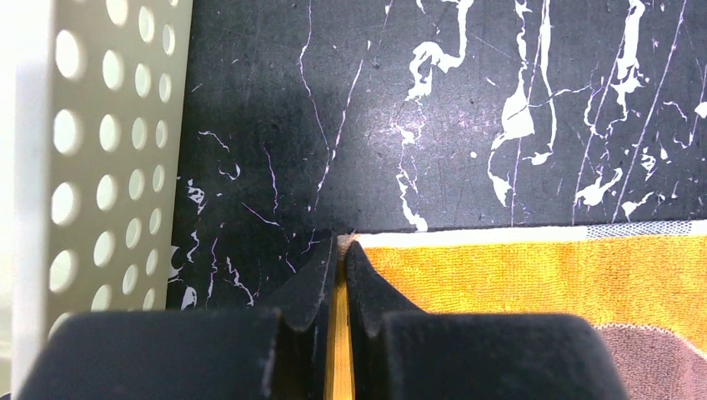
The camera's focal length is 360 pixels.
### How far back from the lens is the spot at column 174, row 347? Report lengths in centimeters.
3.2 centimeters

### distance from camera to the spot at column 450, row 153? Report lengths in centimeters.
14.7 centimeters

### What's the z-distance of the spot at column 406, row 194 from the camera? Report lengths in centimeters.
15.0 centimeters

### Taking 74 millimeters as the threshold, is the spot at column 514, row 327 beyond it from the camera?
no

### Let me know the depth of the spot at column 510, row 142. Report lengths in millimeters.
148 millimeters

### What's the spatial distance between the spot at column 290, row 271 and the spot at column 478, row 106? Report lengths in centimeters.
10.3 centimeters

